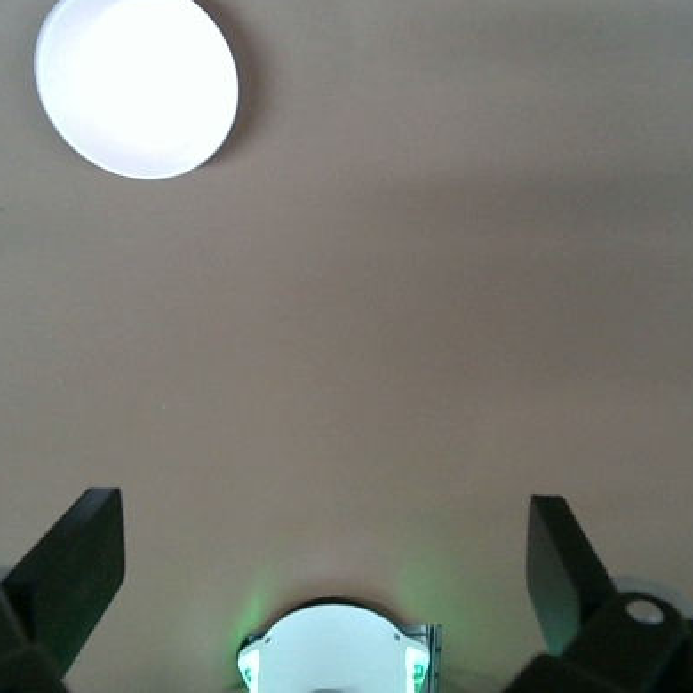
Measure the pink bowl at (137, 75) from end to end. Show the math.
True size ≈ 11.9 cm
Edge pixels: (69, 145), (203, 11)
Apparent size = √((203 - 69)² + (145 - 11)²) = 190 px
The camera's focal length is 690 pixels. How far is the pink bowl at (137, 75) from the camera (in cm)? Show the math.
Depth = focal length · true size / apparent size = 690 · 11.9 / 190 = 43.2 cm
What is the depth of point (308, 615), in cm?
64.2
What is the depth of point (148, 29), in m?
0.43
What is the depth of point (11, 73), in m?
0.45
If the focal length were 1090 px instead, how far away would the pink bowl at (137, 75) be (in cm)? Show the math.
Depth = focal length · true size / apparent size = 1090 · 11.9 / 190 = 68.3 cm
